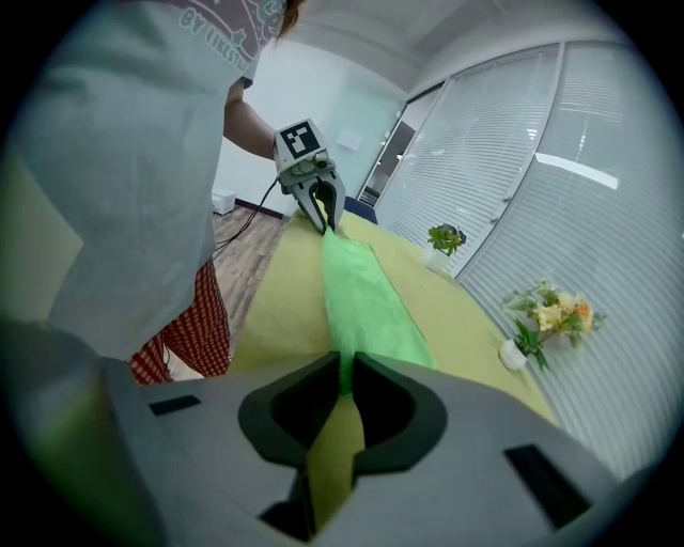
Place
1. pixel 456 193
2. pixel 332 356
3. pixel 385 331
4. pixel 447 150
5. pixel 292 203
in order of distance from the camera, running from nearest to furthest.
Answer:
pixel 332 356 → pixel 385 331 → pixel 456 193 → pixel 447 150 → pixel 292 203

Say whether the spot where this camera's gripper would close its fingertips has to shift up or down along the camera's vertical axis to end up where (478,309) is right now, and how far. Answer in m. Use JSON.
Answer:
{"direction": "down", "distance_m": 0.056}

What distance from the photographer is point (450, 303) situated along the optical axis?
1.035 feet

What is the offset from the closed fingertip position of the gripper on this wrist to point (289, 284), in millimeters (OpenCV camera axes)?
(-47, -42, 42)

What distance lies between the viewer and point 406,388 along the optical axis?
5.7 cm

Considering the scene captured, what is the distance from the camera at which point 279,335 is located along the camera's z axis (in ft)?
0.341

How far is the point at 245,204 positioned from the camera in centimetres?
199.2

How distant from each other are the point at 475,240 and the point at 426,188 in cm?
52.7

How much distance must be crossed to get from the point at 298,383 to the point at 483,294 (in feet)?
2.027

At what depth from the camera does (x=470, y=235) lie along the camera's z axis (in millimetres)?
544

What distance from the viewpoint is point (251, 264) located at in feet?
3.880

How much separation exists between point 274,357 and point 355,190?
2.370 metres

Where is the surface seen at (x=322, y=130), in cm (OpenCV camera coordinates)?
(-29.2, -177.6, 160.9)

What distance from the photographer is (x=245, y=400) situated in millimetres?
45

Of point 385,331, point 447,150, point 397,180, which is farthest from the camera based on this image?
point 397,180

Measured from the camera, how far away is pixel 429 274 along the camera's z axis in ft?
1.377

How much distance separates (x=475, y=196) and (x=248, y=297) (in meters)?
1.331

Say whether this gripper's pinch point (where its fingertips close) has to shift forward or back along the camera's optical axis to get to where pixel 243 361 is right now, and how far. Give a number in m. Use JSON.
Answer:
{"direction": "back", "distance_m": 0.028}

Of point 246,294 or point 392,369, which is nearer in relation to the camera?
point 392,369

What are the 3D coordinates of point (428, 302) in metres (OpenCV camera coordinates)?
(0.146, 0.052, 0.265)

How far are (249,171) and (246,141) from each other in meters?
2.119

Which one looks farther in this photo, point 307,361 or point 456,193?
point 456,193

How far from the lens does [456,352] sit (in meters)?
0.183

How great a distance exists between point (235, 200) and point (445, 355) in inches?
106.34

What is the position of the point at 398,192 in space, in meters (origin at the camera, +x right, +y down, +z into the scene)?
(0.412, -0.634, 1.158)

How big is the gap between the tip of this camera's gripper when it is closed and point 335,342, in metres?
0.023
